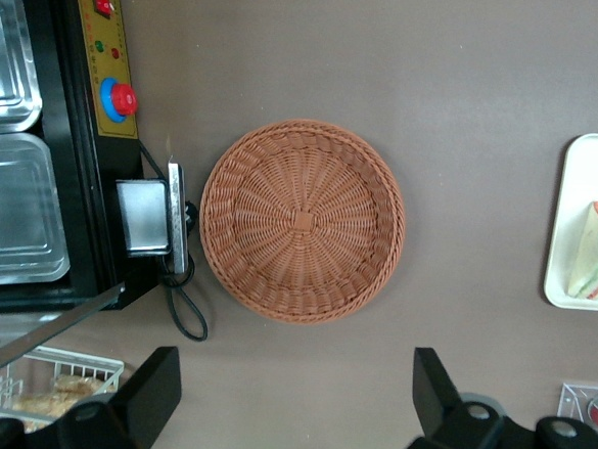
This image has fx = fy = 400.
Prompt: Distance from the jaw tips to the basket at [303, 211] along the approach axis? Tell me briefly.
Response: 17.1 inches from the fingertips.

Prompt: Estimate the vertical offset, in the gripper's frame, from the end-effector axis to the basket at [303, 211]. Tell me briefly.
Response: 0.1 inches up.

